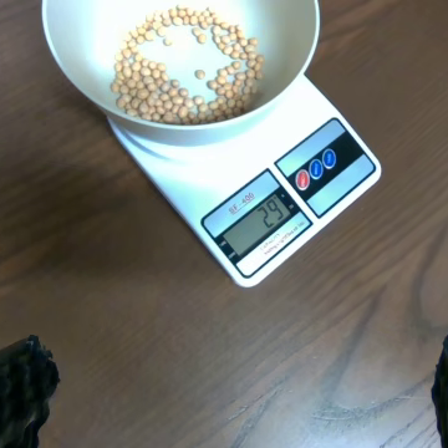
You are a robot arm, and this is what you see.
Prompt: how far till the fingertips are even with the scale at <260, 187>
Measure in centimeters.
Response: 21.8 cm

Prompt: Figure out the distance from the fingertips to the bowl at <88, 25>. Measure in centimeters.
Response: 26.9 cm

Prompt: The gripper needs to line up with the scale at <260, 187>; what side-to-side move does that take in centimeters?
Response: right by 1.0 cm

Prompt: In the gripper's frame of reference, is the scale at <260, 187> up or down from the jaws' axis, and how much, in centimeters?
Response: down by 3.8 cm

